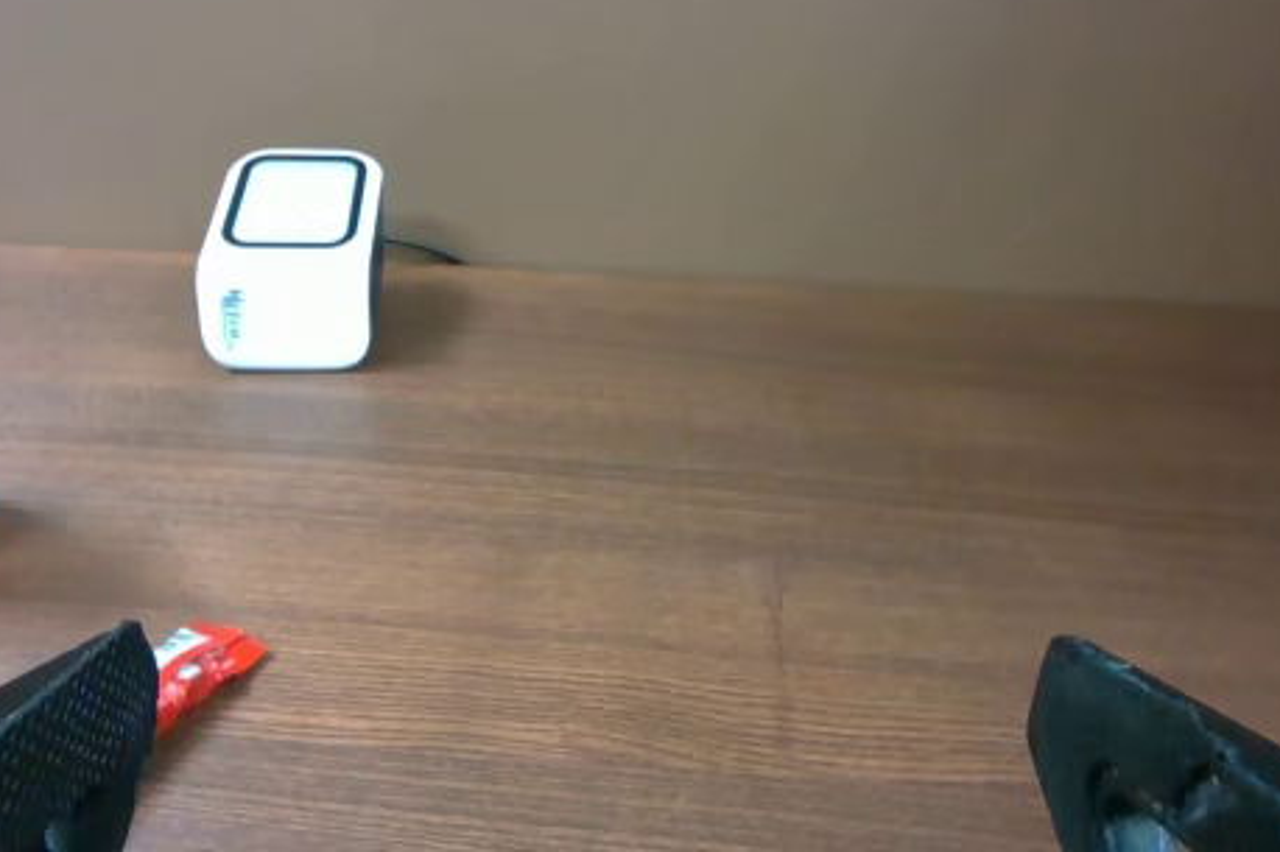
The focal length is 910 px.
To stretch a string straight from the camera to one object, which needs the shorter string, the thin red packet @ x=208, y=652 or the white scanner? the thin red packet
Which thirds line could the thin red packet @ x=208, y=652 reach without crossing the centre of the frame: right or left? left
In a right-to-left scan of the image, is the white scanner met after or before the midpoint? after
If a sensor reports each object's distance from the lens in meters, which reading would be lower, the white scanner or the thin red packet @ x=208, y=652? the thin red packet
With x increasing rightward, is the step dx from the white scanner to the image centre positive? yes
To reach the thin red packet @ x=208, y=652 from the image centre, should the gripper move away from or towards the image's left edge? towards
